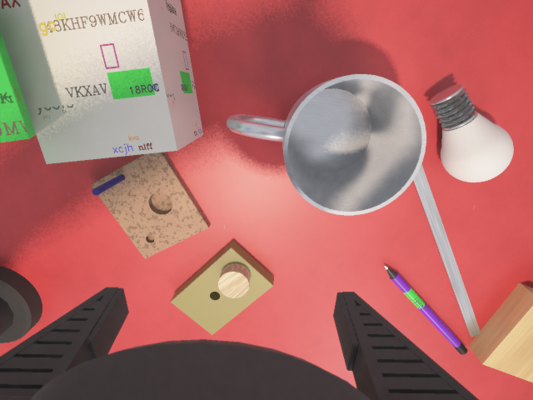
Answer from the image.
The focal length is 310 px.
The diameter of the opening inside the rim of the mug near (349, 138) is 8 cm.
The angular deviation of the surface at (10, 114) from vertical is 56°.
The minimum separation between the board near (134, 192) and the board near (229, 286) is 3 cm.
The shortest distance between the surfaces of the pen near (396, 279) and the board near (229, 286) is 11 cm.
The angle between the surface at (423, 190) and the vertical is 89°.
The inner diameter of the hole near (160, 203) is 2 cm.
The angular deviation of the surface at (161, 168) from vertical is 90°.
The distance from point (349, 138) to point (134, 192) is 20 cm.
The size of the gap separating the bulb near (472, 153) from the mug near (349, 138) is 4 cm.
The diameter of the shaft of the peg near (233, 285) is 3 cm.
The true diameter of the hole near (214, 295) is 1 cm.
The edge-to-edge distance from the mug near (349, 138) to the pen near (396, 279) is 11 cm.
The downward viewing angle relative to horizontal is 71°.
